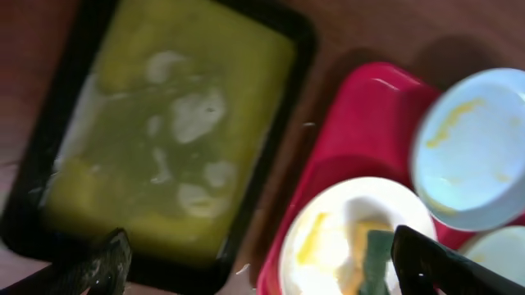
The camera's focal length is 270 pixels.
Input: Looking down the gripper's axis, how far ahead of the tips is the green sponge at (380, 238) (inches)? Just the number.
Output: 5.9
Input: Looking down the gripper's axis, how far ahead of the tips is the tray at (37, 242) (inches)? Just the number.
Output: 3.6
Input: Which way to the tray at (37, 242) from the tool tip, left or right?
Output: left
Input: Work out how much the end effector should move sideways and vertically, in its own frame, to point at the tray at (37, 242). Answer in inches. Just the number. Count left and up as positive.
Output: [7.5, -3.8]
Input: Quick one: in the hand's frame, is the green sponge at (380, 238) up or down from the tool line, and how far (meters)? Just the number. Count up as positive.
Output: -0.146
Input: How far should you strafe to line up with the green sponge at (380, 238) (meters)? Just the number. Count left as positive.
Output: -0.129
